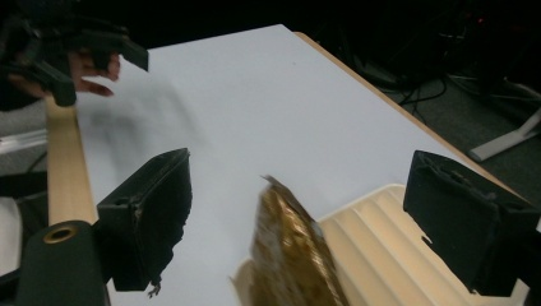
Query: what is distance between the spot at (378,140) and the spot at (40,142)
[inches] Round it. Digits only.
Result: 56
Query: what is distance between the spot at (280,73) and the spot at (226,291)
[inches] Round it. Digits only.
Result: 17
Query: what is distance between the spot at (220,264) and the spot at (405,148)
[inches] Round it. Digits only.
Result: 13
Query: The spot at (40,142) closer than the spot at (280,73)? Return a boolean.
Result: false
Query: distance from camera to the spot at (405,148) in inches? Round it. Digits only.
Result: 17
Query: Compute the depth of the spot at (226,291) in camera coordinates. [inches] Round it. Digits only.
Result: 11
